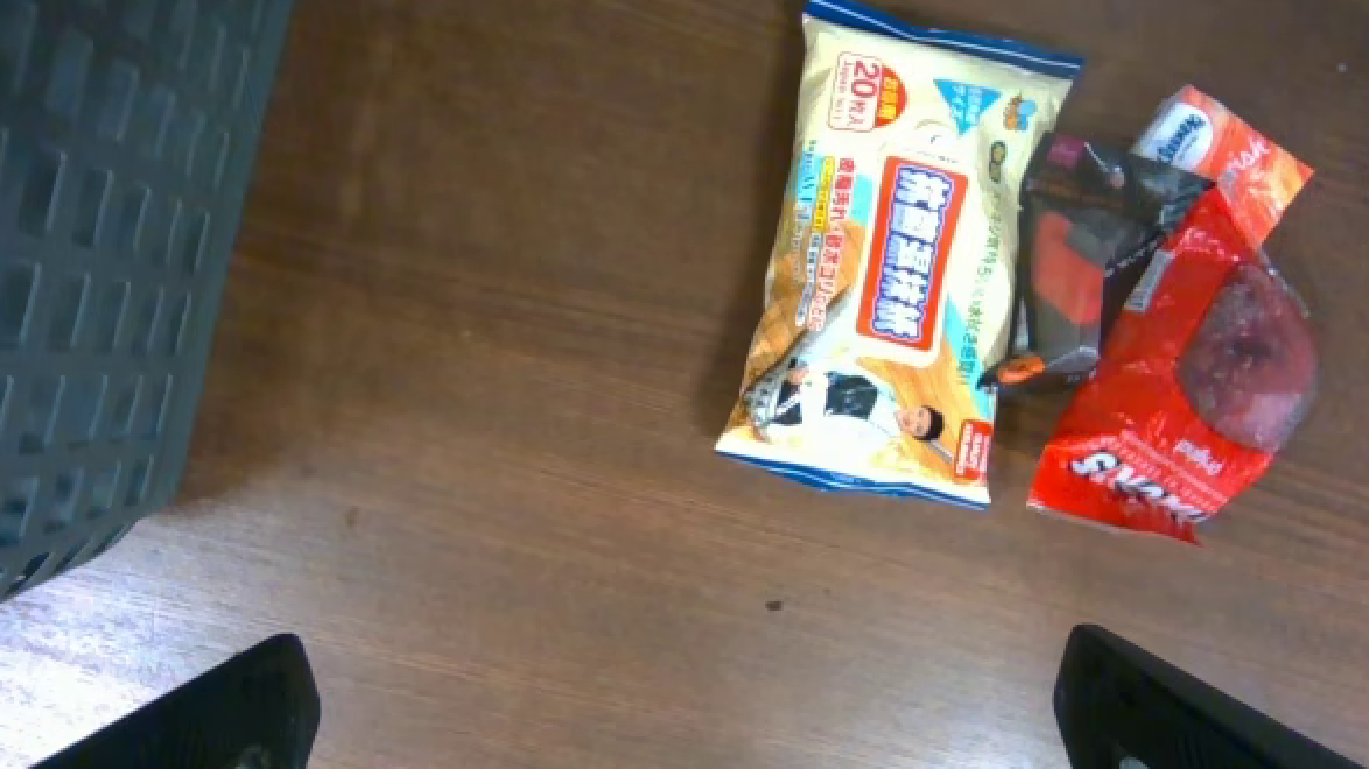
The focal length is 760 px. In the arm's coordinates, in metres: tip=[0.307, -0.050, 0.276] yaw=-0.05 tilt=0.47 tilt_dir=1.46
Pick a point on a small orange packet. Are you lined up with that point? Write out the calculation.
Small orange packet: pixel (1199, 138)
Where the gripper would land: (672, 478)
Offset right in the image ≈ 0.249 m
Offset up in the image ≈ 0.166 m
Image right, in the arm's axes = (cos(yaw), sin(yaw)) = (cos(-0.05), sin(-0.05)) = (0.999, -0.050)
Image up, in the arm's axes = (-sin(yaw), cos(yaw)) = (0.050, 0.999)
Move = offset right × image right + offset up × image up = 0.249 × (0.999, -0.050) + 0.166 × (0.050, 0.999) = (0.257, 0.153) m
New position = tip + move = (0.307, -0.050) + (0.257, 0.153) = (0.564, 0.103) m
Distance to move = √(0.257² + 0.153²) = 0.299 m
Lined up (within 0.02 m)? 0.299 ≥ 0.02, so no
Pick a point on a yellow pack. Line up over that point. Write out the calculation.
Yellow pack: pixel (864, 415)
Where the gripper would land: (672, 478)
Offset right in the image ≈ 0.088 m
Offset up in the image ≈ 0.031 m
Image right, in the arm's axes = (cos(yaw), sin(yaw)) = (cos(-0.05), sin(-0.05)) = (0.999, -0.050)
Image up, in the arm's axes = (-sin(yaw), cos(yaw)) = (0.050, 0.999)
Move = offset right × image right + offset up × image up = 0.088 × (0.999, -0.050) + 0.031 × (0.050, 0.999) = (0.089, 0.027) m
New position = tip + move = (0.307, -0.050) + (0.089, 0.027) = (0.396, -0.023) m
Distance to move = √(0.089² + 0.027²) = 0.093 m
Lined up to begin with (within 0.02 m)? 0.093 ≥ 0.02, so no
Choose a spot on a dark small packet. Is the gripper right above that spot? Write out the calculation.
Dark small packet: pixel (1106, 201)
Where the gripper would land: (672, 478)
Offset right in the image ≈ 0.205 m
Offset up in the image ≈ 0.135 m
Image right, in the arm's axes = (cos(yaw), sin(yaw)) = (cos(-0.05), sin(-0.05)) = (0.999, -0.050)
Image up, in the arm's axes = (-sin(yaw), cos(yaw)) = (0.050, 0.999)
Move = offset right × image right + offset up × image up = 0.205 × (0.999, -0.050) + 0.135 × (0.050, 0.999) = (0.212, 0.125) m
New position = tip + move = (0.307, -0.050) + (0.212, 0.125) = (0.519, 0.075) m
Distance to move = √(0.212² + 0.125²) = 0.246 m
Lined up (within 0.02 m)? 0.246 ≥ 0.02, so no
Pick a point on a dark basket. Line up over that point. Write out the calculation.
Dark basket: pixel (108, 75)
Where the gripper would land: (672, 478)
Offset right in the image ≈ -0.190 m
Offset up in the image ≈ 0.144 m
Image right, in the arm's axes = (cos(yaw), sin(yaw)) = (cos(-0.05), sin(-0.05)) = (0.999, -0.050)
Image up, in the arm's axes = (-sin(yaw), cos(yaw)) = (0.050, 0.999)
Move = offset right × image right + offset up × image up = -0.190 × (0.999, -0.050) + 0.144 × (0.050, 0.999) = (-0.183, 0.153) m
New position = tip + move = (0.307, -0.050) + (-0.183, 0.153) = (0.124, 0.103) m
Distance to move = √((-0.183)² + 0.153²) = 0.239 m
Lined up to begin with (within 0.02 m)? 0.239 ≥ 0.02, so no
